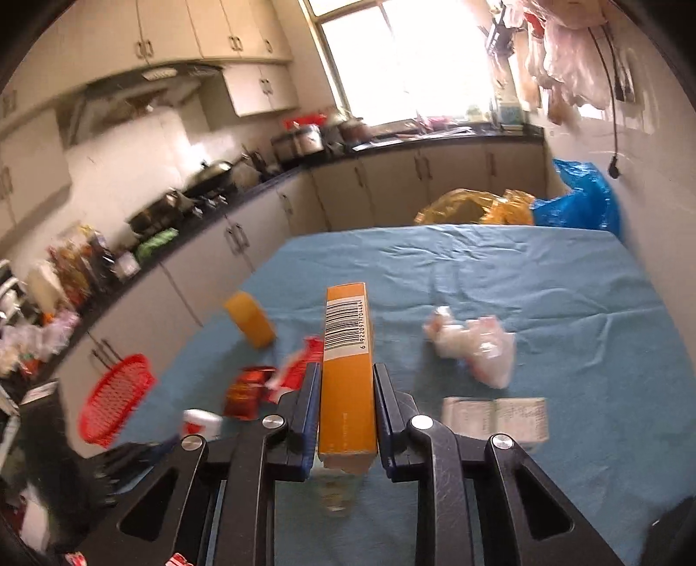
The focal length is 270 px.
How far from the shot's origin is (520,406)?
0.468 ft

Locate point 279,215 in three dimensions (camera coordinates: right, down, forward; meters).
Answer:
(-0.376, -0.381, 1.425)

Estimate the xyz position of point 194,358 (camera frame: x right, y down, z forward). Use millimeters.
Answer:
(-223, 106, 331)

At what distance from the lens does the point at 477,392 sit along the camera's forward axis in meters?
0.196

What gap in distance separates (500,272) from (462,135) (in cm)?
122.5

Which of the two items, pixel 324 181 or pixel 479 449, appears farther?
pixel 324 181

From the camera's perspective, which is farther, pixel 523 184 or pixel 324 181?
pixel 324 181

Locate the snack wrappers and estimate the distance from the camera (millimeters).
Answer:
(255, 387), 230 millimeters

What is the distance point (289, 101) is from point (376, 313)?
7.020 feet

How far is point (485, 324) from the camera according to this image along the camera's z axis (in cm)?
20.3

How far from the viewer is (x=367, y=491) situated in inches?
5.96

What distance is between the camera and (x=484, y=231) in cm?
41.6

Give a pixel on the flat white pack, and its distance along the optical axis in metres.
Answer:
(494, 418), 0.143 metres

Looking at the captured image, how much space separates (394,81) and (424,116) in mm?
393

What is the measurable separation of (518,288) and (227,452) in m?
0.338

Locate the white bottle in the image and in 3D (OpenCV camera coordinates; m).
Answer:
(201, 422), at (-0.118, 0.110, 0.170)

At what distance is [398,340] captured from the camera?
274 mm

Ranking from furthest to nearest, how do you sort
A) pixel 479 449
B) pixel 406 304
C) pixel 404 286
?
pixel 404 286, pixel 406 304, pixel 479 449

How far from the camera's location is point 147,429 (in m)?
0.230

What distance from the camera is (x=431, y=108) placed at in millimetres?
1584

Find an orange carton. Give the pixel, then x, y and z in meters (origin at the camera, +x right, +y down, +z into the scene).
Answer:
(348,383), at (0.000, 0.040, 0.102)
